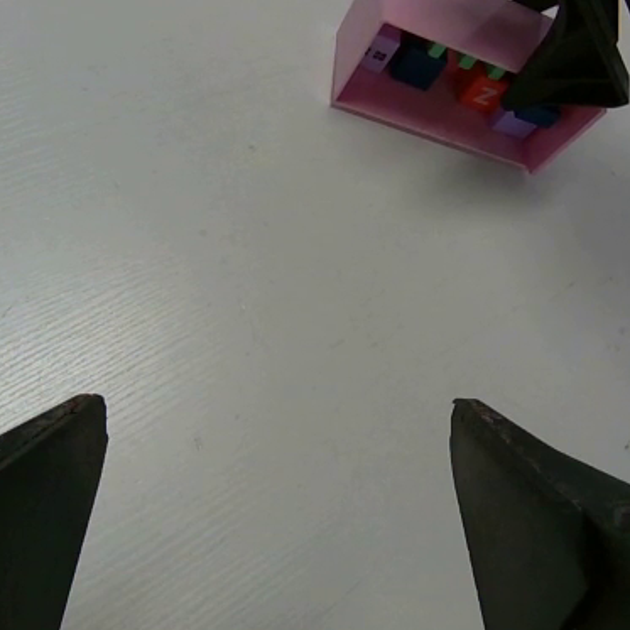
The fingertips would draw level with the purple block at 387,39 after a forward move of 33.0 cm.
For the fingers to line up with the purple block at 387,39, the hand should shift 6.0 cm right.
